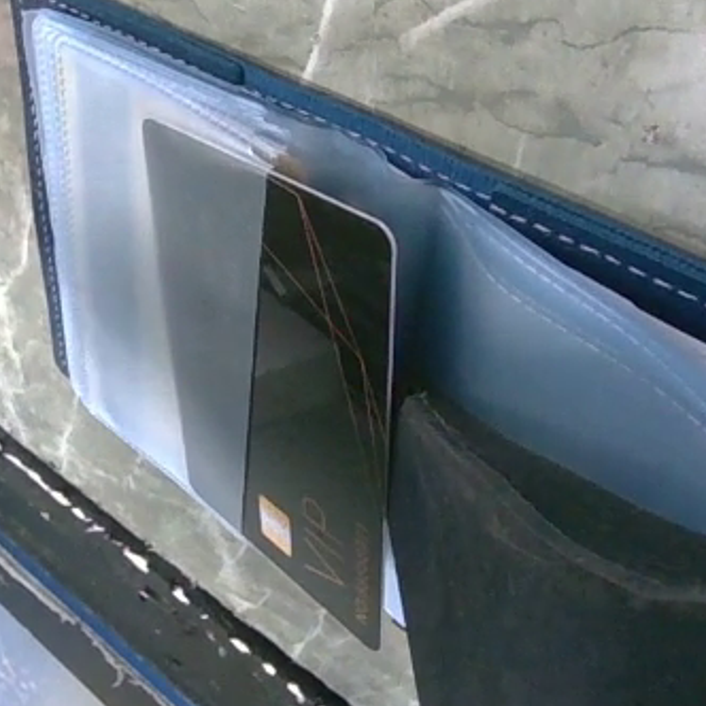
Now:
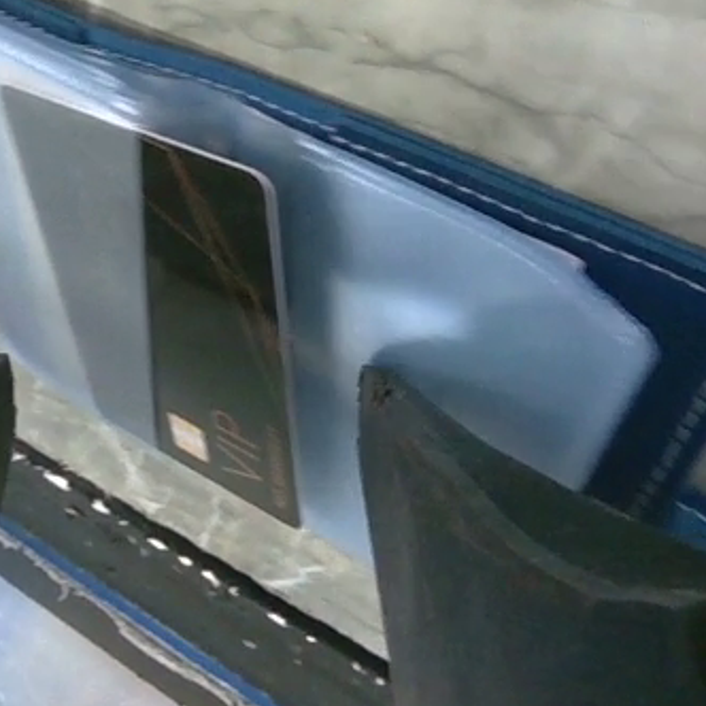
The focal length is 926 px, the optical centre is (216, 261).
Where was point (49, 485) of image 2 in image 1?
[127, 564]
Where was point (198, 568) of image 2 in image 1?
[283, 680]
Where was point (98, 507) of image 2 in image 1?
[179, 595]
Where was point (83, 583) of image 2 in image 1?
[142, 672]
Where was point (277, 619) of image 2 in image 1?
out of view
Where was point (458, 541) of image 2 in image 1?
on the gripper
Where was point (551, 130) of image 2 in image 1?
out of view
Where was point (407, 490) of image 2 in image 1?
on the gripper
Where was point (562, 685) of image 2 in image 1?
on the gripper
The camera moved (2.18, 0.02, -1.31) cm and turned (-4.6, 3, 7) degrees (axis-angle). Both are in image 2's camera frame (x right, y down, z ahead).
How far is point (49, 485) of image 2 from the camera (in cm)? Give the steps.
Same point in image 1: (127, 564)
Lens distortion: small
Corrected for the turn = (127, 564) rotated by (4.6, -3, -7) degrees = (113, 496)
Disparity in x = 113 - 49 = 64 px
Pixels from centre = 113 - 216 = -103 px
Depth = (focal length * move right - pixels from centre * move ahead) / disparity = (926 * 2.18 - (-103) * (-1.31)) / 64 = (2018.68 - 134.93) / 64 = 1883.75 / 64 = 29.4 cm
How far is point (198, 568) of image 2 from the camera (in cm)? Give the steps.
Same point in image 1: (283, 680)
Lens distortion: small
Corrected for the turn = (283, 680) rotated by (4.6, -3, -7) degrees = (277, 584)
Disparity in x = 277 - 198 = 79 px
Pixels from centre = 277 - 216 = 61 px
Depth = (focal length * move right - pixels from centre * move ahead) / disparity = (926 * 2.18 - 61 * (-1.31)) / 79 = (2018.68 - (-79.91)) / 79 = 2098.59 / 79 = 26.6 cm
